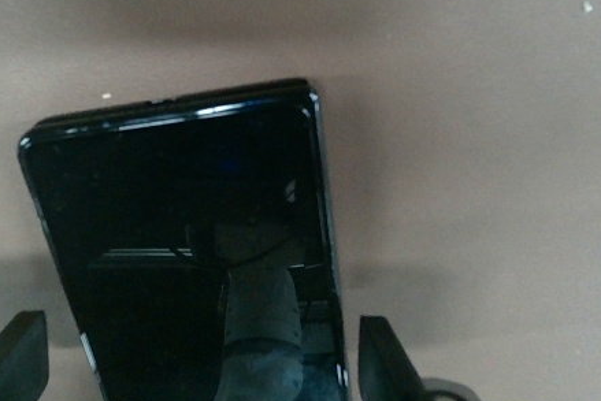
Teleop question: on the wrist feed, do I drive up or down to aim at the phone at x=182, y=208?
Up in the wrist-cam view.
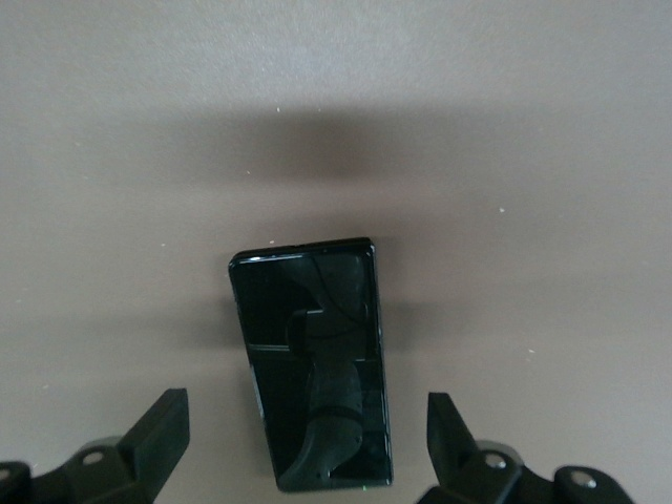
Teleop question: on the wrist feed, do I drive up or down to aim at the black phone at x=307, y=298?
Up in the wrist-cam view.
